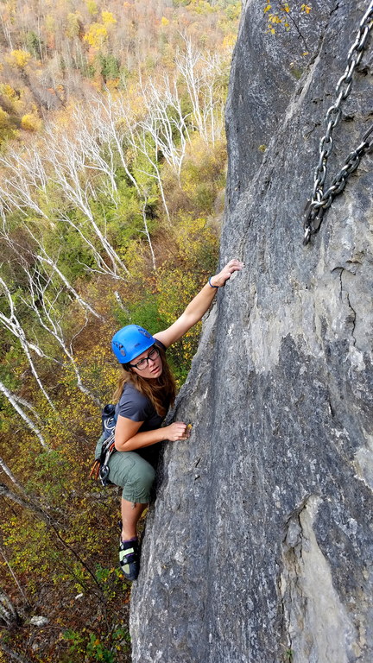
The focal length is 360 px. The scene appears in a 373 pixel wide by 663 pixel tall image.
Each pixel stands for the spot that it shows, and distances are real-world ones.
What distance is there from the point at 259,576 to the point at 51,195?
111ft

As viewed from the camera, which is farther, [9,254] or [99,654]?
[9,254]

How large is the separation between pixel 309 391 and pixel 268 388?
1.77ft

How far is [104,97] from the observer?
48.6 m

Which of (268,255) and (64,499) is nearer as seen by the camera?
(268,255)

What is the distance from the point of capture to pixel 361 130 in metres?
2.09

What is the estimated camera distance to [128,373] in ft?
11.8

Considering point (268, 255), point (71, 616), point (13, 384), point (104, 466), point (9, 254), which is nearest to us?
point (268, 255)

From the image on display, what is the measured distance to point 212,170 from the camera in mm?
28359

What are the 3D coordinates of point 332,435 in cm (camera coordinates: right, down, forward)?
(85, 61, 208)

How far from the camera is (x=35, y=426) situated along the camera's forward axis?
57.5 feet

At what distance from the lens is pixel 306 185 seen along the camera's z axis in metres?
2.56

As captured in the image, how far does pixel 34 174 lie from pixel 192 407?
33.2 m

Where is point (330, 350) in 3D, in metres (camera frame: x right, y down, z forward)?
(0.86, 0.12, 2.13)

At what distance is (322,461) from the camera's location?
7.06 ft

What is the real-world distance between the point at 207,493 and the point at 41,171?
34.7 meters

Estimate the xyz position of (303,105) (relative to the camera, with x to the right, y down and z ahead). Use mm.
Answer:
(931, -1797, 2836)

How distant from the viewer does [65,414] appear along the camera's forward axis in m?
16.5

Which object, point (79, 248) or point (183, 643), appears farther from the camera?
point (79, 248)

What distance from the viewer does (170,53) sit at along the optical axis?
197 ft

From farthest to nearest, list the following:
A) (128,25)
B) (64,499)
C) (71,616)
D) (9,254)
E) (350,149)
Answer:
(128,25), (9,254), (64,499), (71,616), (350,149)

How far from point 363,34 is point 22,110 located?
257 feet

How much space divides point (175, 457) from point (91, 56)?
93718mm
